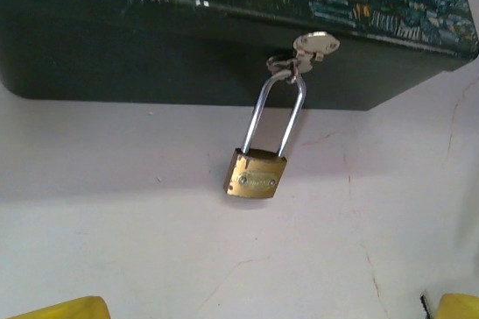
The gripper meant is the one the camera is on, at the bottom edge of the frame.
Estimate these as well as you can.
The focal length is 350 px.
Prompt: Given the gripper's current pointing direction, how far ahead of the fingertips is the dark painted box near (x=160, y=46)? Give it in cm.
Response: 7.6 cm

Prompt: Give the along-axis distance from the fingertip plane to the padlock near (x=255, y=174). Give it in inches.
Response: 4.0 in

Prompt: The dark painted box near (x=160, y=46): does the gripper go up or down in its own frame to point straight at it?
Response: up

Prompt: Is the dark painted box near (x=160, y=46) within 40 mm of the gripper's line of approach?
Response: nope

